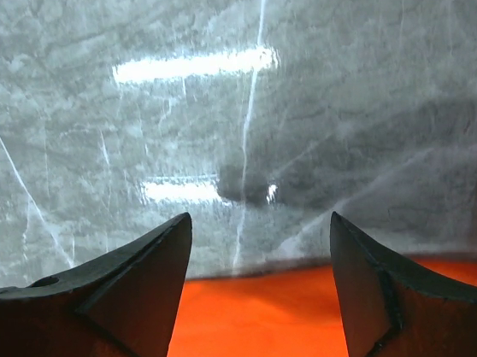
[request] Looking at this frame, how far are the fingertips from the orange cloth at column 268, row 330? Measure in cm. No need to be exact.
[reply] Something like 7 centimetres.
